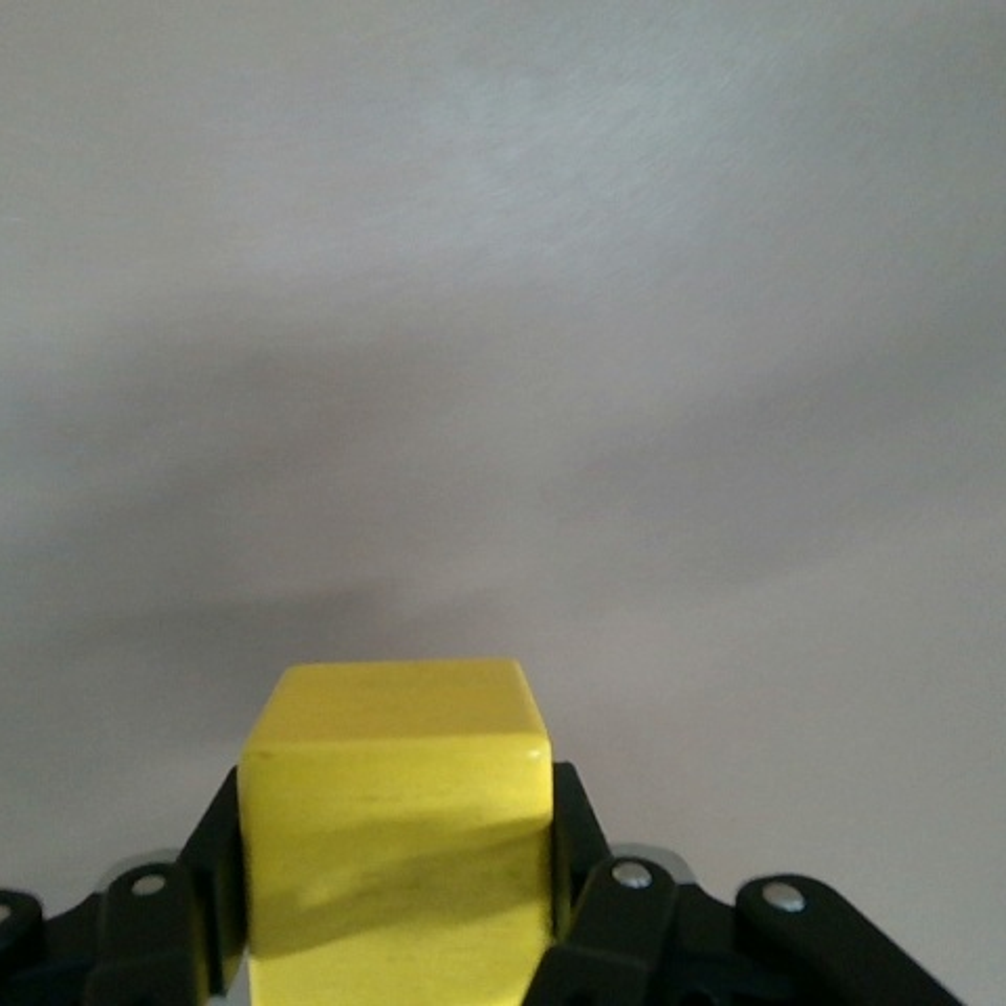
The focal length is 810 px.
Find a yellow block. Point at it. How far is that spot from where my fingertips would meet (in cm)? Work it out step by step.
Where the fingertips would meet: at (404, 801), depth ≈ 16.4 cm
Yellow block: at (395, 780), depth ≈ 12.7 cm
Forward = object depth − fingertip depth = 12.7 − 16.4 = -3.7 cm
Right of the fingertips ≈ 0.1 cm
Down from the fingertips ≈ -1.7 cm
Total distance = √(forward² + right² + down²) = √((-3.7)² + 0.1² + (-1.7)²) = 4.1 cm
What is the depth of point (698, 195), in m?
0.245
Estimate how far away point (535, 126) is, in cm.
23.6
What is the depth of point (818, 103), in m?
0.240
